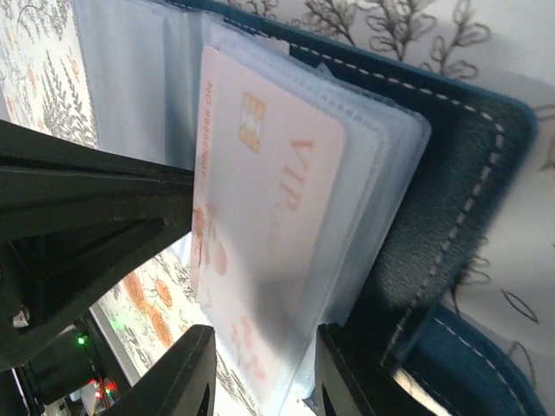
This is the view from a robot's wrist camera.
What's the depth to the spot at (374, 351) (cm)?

8.9 centimeters

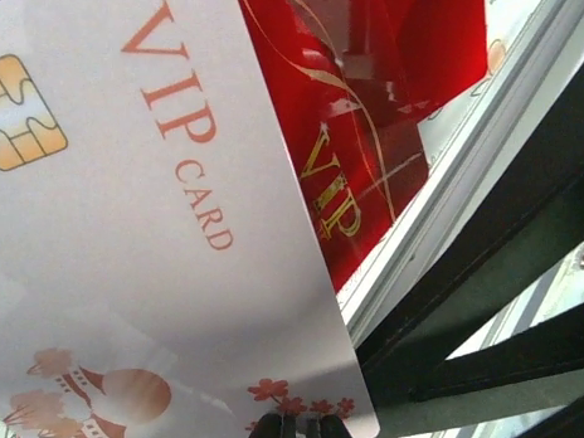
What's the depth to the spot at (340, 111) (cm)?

11.9 centimeters

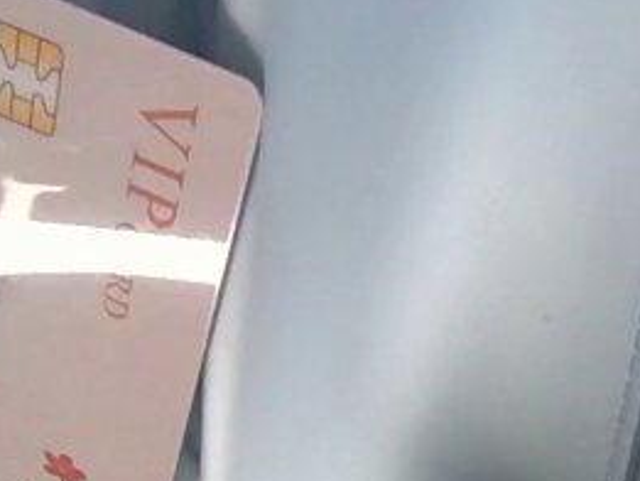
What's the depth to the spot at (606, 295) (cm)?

7.7 centimeters

